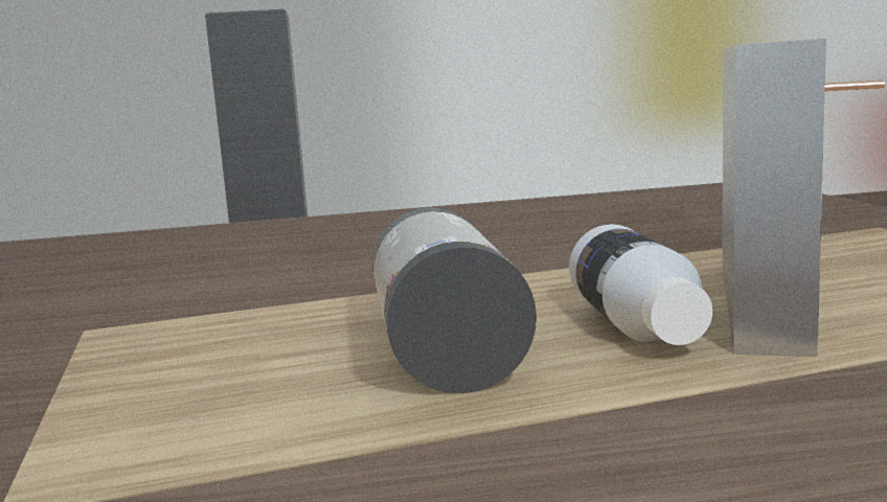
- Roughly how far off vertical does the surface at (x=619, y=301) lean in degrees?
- Around 2°
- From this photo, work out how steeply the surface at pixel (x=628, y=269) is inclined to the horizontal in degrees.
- Around 49°
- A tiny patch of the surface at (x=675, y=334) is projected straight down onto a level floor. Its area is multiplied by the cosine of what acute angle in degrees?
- Around 90°
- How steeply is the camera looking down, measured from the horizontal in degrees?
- Around 11°
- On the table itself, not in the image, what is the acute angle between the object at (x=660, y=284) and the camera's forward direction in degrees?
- Around 6°
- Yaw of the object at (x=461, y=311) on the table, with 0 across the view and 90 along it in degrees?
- Around 82°
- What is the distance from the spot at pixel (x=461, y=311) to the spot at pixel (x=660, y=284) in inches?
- Around 3.9 inches
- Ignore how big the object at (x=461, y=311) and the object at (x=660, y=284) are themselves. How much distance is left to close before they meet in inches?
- Around 1.9 inches
